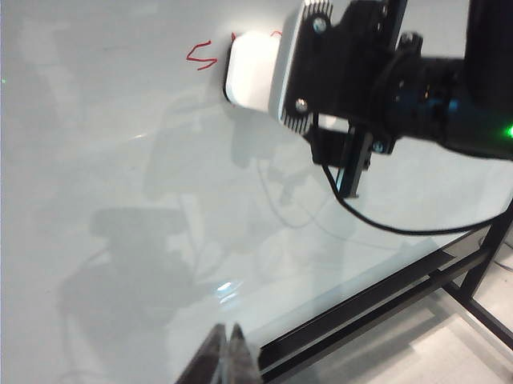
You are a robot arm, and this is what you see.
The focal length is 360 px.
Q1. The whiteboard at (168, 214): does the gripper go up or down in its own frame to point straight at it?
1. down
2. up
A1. 1. down

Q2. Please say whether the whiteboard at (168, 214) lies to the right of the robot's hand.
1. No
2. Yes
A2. 1. No

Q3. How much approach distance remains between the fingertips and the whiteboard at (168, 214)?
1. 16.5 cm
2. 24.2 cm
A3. 2. 24.2 cm

